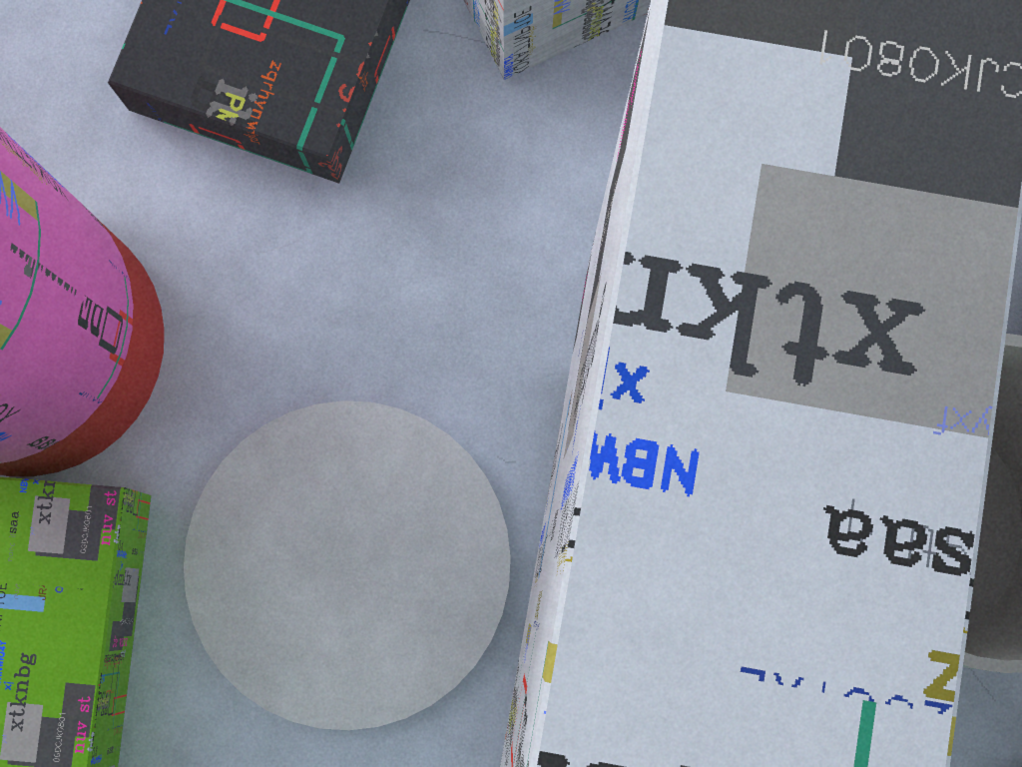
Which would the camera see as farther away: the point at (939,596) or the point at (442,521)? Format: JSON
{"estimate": "point at (442,521)"}
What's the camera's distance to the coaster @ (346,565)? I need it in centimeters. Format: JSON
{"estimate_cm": 45.4}
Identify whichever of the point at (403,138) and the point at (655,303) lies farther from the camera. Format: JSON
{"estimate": "point at (403,138)"}
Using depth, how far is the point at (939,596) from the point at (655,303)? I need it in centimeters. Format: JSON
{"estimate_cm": 5.4}
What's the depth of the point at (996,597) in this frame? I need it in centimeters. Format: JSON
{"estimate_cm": 45.3}
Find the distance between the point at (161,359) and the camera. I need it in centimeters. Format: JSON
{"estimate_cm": 46.7}
